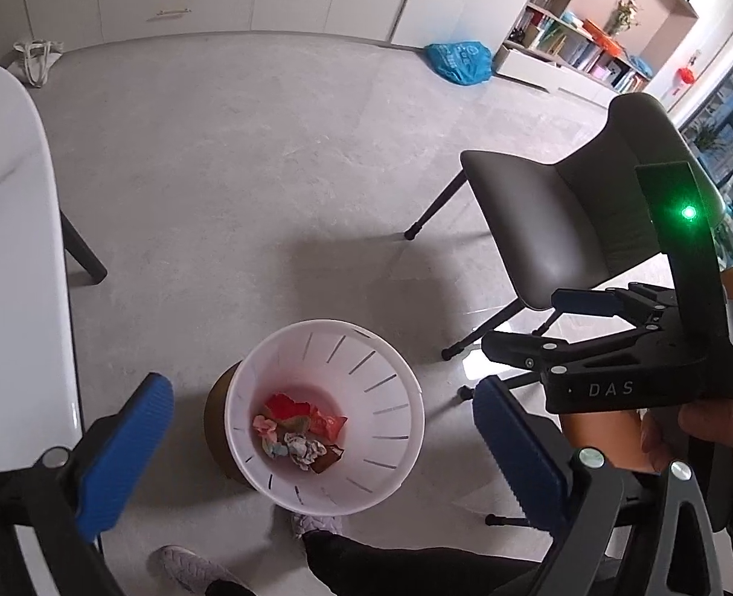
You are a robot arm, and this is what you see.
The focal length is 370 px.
the depth at the spot at pixel (386, 209)? Reply in plain English. -> The spot at pixel (386, 209) is at a depth of 1.31 m.
How far is the spot at pixel (497, 76) from me, looking through this camera? Reply in plain English. -> As far as I can tell, the spot at pixel (497, 76) is 2.17 m from the camera.
Judging from the image, how far is the spot at pixel (497, 76) from the spot at pixel (541, 433)? Reply in plain English. -> Measured point to point, the spot at pixel (497, 76) and the spot at pixel (541, 433) are 2.76 m apart.
Give the depth of the spot at pixel (526, 548) relative to the camera. Reply in plain English. -> The spot at pixel (526, 548) is at a depth of 0.98 m.
Distance of the spot at pixel (246, 161) from the lens? Reply in plain English. -> In this image, the depth of the spot at pixel (246, 161) is roughly 1.21 m.
How far off is the spot at pixel (130, 354) from whoever took this picture? Reply in plain English. -> Looking through the camera, the spot at pixel (130, 354) is about 0.85 m away.
Assess if the spot at pixel (541, 433) is at a larger distance from the camera than the spot at pixel (276, 122). Write 1 for yes and 0 for no. -> 0
